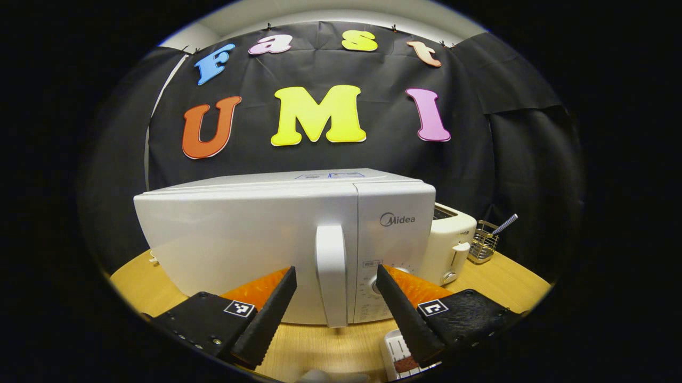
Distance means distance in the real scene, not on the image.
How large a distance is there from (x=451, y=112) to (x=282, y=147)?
737mm

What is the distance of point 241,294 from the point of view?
0.085m

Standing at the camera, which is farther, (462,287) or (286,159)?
(286,159)

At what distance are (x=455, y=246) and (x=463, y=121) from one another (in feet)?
2.343

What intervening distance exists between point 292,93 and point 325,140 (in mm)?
263

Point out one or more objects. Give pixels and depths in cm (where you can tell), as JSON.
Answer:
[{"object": "counter", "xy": [319, 346]}, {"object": "microwave", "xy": [256, 234], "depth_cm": 13.2}, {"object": "food tray", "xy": [400, 356]}]

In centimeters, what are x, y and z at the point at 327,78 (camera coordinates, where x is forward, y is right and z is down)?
(52.8, -4.7, -52.8)

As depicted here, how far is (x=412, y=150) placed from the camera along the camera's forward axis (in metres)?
0.593

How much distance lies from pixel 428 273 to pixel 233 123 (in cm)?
76.1

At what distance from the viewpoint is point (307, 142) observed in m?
0.557

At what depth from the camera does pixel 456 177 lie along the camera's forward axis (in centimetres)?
59.9

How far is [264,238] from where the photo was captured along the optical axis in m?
0.133

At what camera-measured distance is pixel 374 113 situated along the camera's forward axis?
56.8 cm

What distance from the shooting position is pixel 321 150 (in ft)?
1.856

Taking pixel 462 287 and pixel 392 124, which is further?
pixel 392 124

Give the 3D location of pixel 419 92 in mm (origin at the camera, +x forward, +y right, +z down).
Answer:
(550, 349, -506)

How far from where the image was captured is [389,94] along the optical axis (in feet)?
1.840

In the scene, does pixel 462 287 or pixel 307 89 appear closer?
pixel 462 287
